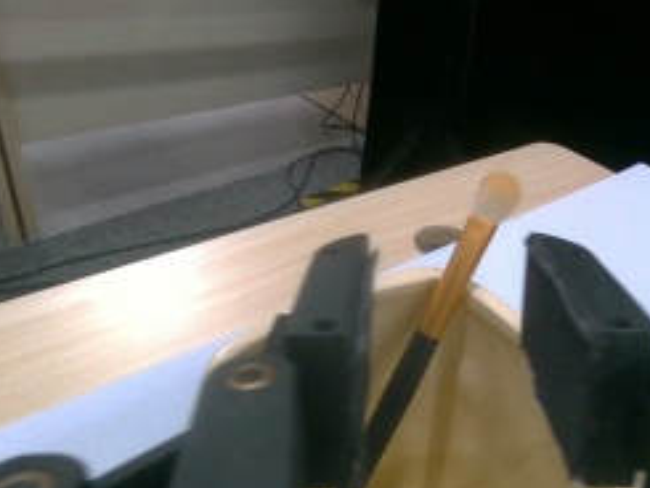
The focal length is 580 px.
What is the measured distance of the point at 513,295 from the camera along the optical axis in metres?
0.33

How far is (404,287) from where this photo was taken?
0.16m

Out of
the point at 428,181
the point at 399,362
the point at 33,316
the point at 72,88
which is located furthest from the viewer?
the point at 72,88

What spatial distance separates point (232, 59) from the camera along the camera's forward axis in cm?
146.3

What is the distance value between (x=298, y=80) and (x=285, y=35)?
0.14m

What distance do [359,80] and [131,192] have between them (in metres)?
0.74

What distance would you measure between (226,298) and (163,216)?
1.28 meters

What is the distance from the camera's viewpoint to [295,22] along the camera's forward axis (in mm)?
1516

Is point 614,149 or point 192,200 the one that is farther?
point 192,200

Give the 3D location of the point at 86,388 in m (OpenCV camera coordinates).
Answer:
(-0.106, 0.065, 0.272)

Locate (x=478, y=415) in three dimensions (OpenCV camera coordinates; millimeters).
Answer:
(46, 51, 167)

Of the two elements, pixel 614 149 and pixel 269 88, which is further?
pixel 269 88

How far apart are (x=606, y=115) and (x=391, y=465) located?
43.75 inches

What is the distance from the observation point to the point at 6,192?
4.279 ft

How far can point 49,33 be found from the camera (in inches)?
46.68

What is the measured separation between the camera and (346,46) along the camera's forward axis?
65.42 inches

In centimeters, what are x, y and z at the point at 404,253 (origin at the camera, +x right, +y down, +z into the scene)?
(5.5, 0.6, 38.9)

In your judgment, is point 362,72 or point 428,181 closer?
point 428,181

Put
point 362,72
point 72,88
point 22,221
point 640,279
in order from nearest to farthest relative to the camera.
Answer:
point 640,279 → point 72,88 → point 22,221 → point 362,72

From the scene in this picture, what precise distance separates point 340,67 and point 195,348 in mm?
1536

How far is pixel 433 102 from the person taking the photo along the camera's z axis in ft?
4.55

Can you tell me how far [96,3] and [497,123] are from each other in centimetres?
89.4

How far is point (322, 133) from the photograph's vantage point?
78.43 inches
